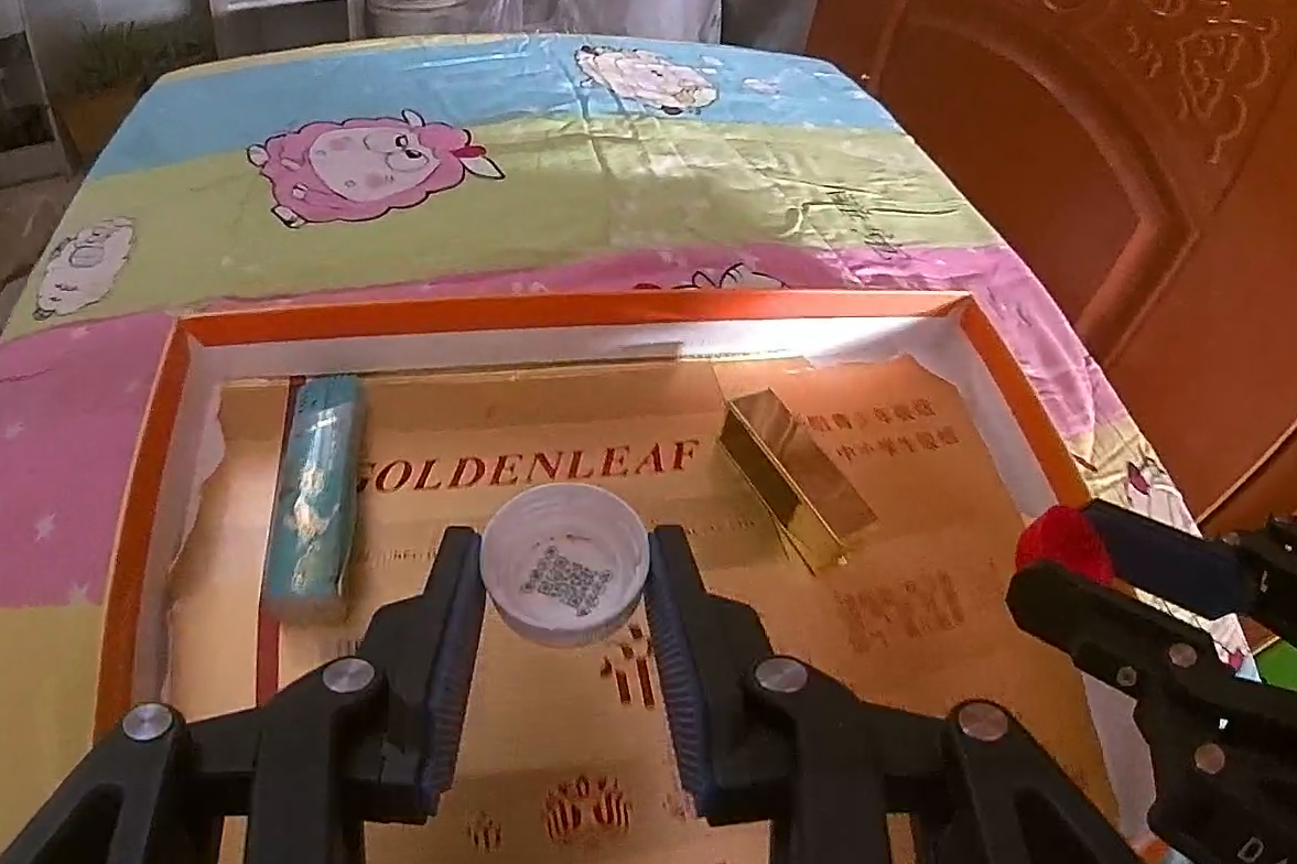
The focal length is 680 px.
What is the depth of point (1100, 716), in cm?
15.4
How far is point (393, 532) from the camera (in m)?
0.19
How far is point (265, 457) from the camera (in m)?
0.20
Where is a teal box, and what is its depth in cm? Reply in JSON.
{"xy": [316, 495], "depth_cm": 17.7}
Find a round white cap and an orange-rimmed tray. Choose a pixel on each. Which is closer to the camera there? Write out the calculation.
Round white cap: pixel (566, 567), depth: about 11.9 cm
Orange-rimmed tray: pixel (575, 308), depth: about 22.1 cm
Depths: 11.9 < 22.1
Closer: round white cap
